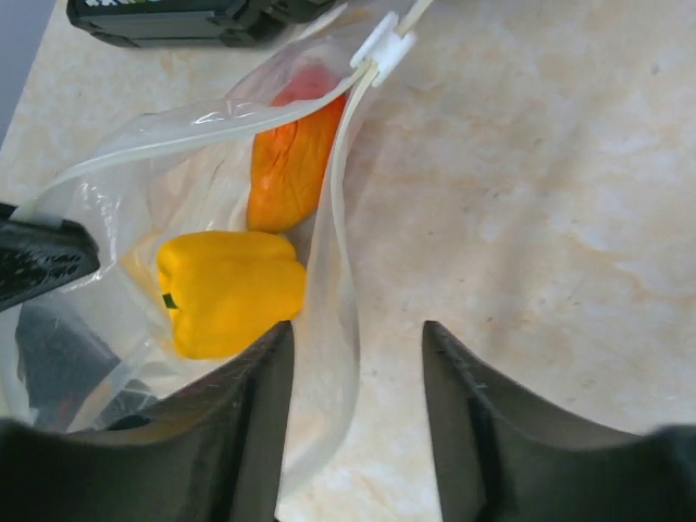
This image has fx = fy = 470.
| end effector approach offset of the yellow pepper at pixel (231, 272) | 0.079 m |
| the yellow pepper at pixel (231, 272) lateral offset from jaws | 0.071 m to the left |
